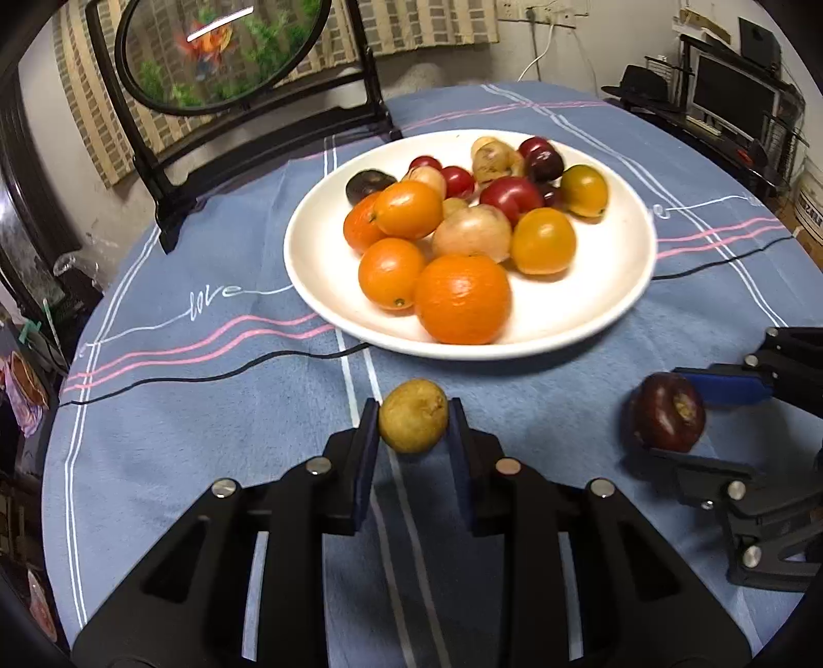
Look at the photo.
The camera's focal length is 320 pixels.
- Working left-to-right across the frame, which of the dark purple fruit at pixel x=667, y=413 and the small yellow-brown fruit at pixel x=412, y=416 gets handled last, the dark purple fruit at pixel x=667, y=413 or the small yellow-brown fruit at pixel x=412, y=416?
= the dark purple fruit
- Which direction, left or right in the image, do you nudge the dark purple fruit at pixel x=667, y=413 to move it nearer the small yellow-brown fruit at pixel x=412, y=416?
= left
